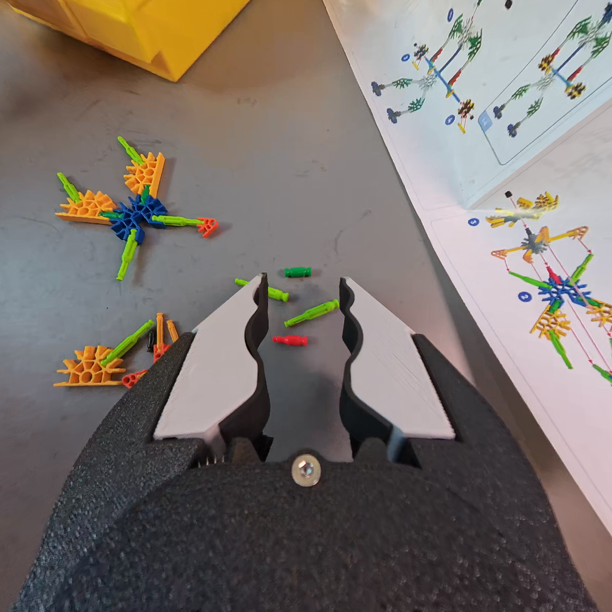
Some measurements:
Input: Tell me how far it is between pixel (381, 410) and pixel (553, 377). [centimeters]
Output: 13.1
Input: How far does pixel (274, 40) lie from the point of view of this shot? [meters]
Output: 0.235
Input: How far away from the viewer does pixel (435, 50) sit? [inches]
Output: 8.0
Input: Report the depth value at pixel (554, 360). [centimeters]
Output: 13.9
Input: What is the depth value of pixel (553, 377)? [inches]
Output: 5.4
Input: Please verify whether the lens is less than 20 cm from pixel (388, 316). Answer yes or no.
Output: yes
